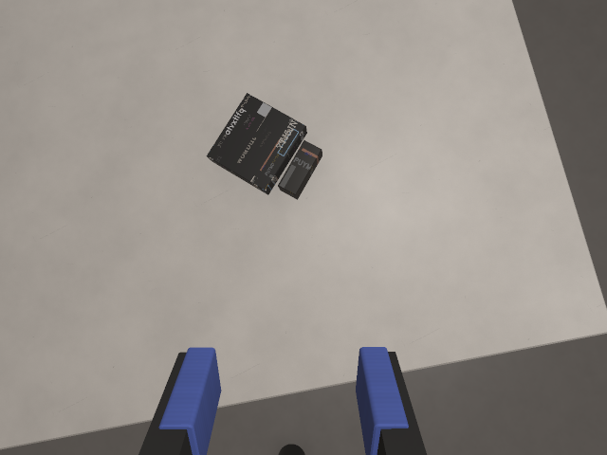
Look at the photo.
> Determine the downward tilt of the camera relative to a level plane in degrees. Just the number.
82
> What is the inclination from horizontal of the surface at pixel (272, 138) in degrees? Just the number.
0
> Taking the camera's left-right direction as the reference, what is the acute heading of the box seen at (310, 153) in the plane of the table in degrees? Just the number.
60
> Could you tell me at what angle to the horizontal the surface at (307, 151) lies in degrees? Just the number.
0
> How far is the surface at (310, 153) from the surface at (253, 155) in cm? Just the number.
5.7
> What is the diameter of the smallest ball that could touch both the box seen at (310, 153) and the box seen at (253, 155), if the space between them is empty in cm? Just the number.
0.6
